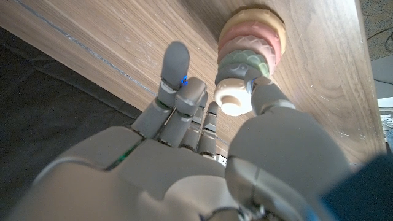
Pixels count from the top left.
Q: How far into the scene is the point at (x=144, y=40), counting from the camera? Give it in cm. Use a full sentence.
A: Measured from the camera, the point at (x=144, y=40) is 27.7 centimetres away.
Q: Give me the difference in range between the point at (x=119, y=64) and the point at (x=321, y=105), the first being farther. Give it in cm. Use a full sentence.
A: The depth offset of the point at (x=119, y=64) relative to the point at (x=321, y=105) is 13.4 centimetres.
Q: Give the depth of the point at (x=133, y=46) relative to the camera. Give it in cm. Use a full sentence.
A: The point at (x=133, y=46) is at a depth of 30.5 centimetres.
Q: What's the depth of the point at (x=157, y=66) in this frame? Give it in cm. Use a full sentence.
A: The range from the camera to the point at (x=157, y=66) is 33.6 centimetres.
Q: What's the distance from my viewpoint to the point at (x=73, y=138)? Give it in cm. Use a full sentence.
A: Judging by eye, the point at (x=73, y=138) is 51.8 centimetres from the camera.
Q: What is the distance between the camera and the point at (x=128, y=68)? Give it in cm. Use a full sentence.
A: Relative to the camera, the point at (x=128, y=68) sits at a depth of 39.1 centimetres.
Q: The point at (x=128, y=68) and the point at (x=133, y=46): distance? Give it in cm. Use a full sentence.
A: The 3D distance between the point at (x=128, y=68) and the point at (x=133, y=46) comes to 10.4 centimetres.
